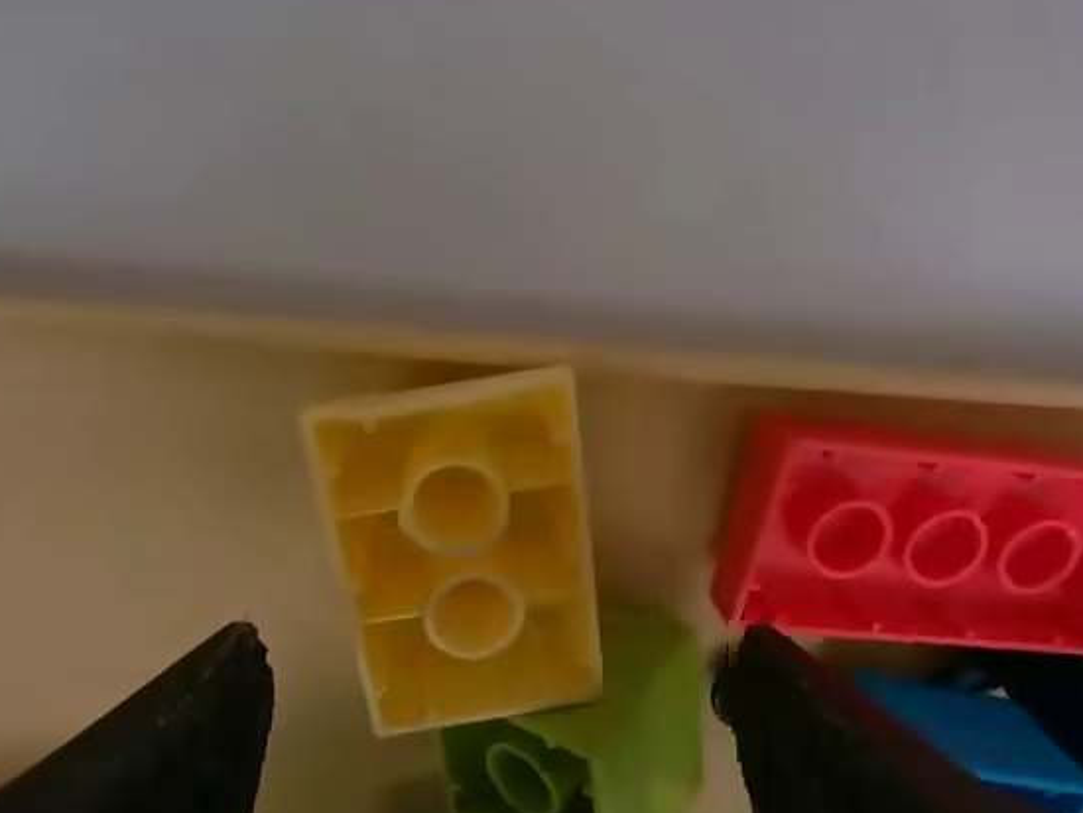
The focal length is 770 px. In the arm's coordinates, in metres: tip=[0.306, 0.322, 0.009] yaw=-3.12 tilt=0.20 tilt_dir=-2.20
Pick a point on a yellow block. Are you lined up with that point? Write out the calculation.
Yellow block: pixel (467, 552)
Where the gripper would land: (491, 638)
Gap right in the picture ≈ -0.003 m
Gap up in the picture ≈ 0.013 m
Picture right, in the arm's axes = (cos(yaw), sin(yaw)) = (cos(-3.12), sin(-3.12)) = (-1.000, -0.022)
Picture up, in the arm's axes = (-sin(yaw), cos(yaw)) = (0.022, -1.000)
Move = gap right · picture right + gap up · picture up = -0.003 · (-1.000, -0.022) + 0.013 · (0.022, -1.000) = (0.003, -0.013) m
New position = tip + move = (0.306, 0.322) + (0.003, -0.013) = (0.309, 0.309) m
Length of the move = √(0.003² + (-0.013)²) = 0.013 m
Lined up (within 0.02 m)? 0.013 < 0.02, so yes
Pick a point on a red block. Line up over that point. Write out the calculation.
Red block: pixel (930, 532)
Where the gripper would land: (491, 638)
Gap right in the picture ≈ 0.068 m
Gap up in the picture ≈ 0.006 m
Picture right, in the arm's axes = (cos(yaw), sin(yaw)) = (cos(-3.12), sin(-3.12)) = (-1.000, -0.022)
Picture up, in the arm's axes = (-sin(yaw), cos(yaw)) = (0.022, -1.000)
Move = gap right · picture right + gap up · picture up = 0.068 · (-1.000, -0.022) + 0.006 · (0.022, -1.000) = (-0.068, -0.007) m
New position = tip + move = (0.306, 0.322) + (-0.068, -0.007) = (0.238, 0.315) m
Length of the move = √((-0.068)² + (-0.007)²) = 0.068 m
Lined up before moving (within 0.02 m)? 0.068 ≥ 0.02, so no
